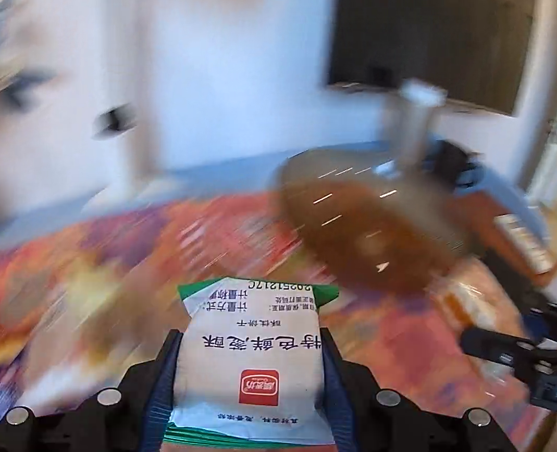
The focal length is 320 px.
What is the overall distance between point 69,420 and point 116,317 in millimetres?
222

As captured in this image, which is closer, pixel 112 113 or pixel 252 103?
pixel 112 113

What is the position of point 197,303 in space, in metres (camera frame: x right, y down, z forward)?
(-0.034, 0.032, 0.128)

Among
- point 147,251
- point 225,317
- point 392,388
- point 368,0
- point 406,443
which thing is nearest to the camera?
point 406,443

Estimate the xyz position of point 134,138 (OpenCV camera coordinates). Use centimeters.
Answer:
(-22.1, -14.2, 45.6)

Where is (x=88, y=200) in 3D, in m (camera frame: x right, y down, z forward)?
(-0.282, -0.045, 0.424)

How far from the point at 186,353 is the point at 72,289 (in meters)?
0.238

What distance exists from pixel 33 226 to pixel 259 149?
41.5cm

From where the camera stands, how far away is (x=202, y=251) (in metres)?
0.362

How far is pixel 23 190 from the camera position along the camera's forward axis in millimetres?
381

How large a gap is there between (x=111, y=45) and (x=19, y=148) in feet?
0.650

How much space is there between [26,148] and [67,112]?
8.3 centimetres

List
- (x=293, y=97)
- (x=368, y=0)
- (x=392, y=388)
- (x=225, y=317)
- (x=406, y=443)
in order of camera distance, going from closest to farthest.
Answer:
(x=406, y=443) < (x=225, y=317) < (x=392, y=388) < (x=368, y=0) < (x=293, y=97)

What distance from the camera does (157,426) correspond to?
0.070m

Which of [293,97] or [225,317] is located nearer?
[225,317]

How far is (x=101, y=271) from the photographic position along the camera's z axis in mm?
307

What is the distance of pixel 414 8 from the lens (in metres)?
0.466

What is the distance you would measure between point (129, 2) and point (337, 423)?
48.7cm

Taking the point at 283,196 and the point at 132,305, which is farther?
the point at 283,196

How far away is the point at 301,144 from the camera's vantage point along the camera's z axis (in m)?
0.651

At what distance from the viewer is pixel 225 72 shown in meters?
0.473

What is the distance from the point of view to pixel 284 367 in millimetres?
101

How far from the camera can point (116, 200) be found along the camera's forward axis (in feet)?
1.326
